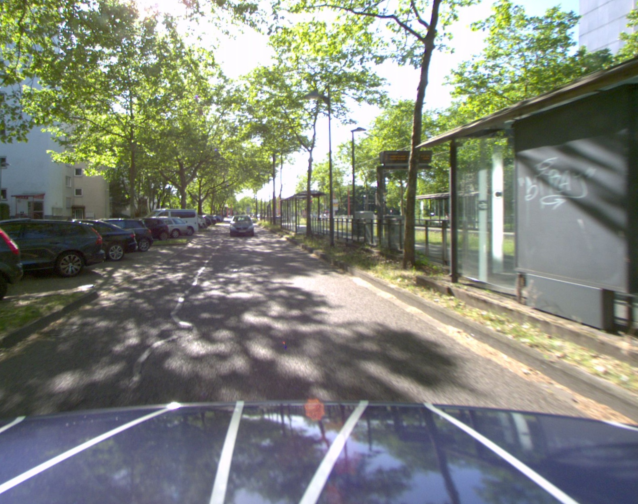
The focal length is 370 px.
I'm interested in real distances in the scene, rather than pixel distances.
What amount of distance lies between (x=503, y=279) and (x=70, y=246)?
9.18 meters

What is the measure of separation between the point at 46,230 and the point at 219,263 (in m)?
5.66

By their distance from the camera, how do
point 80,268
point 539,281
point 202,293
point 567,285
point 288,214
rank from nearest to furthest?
1. point 567,285
2. point 539,281
3. point 202,293
4. point 80,268
5. point 288,214

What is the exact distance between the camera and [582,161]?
4198mm

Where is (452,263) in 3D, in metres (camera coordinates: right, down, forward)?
(1.99, 0.15, 6.49)

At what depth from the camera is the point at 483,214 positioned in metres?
5.73

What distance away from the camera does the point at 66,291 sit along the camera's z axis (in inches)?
284

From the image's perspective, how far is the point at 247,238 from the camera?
2383cm

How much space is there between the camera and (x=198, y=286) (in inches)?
333

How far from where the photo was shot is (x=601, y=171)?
158 inches

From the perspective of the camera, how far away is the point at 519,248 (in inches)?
198

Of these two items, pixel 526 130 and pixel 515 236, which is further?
pixel 515 236

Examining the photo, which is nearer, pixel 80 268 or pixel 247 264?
pixel 80 268

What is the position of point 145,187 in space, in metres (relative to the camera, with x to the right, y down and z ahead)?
(-23.39, -8.45, 44.76)

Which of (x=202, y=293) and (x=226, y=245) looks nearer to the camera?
(x=202, y=293)

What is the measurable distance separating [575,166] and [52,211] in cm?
3477

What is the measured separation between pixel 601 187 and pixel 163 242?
18.4 meters

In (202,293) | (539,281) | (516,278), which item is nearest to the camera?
(539,281)

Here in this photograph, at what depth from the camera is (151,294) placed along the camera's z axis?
7455 millimetres

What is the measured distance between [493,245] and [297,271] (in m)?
5.30

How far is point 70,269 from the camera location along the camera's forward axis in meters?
8.14

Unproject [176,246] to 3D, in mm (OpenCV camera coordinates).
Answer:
(-7570, -219, 18035)

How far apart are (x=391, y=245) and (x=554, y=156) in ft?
22.3
